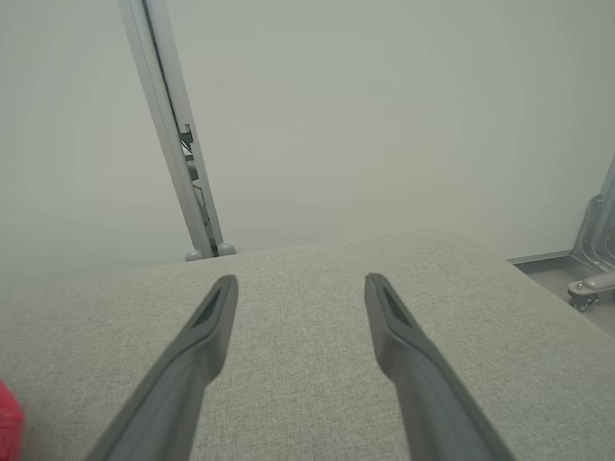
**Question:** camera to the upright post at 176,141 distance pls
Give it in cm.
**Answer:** 62.0

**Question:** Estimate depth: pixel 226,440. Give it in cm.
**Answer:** 18.1

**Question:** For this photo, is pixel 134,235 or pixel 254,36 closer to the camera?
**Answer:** pixel 254,36

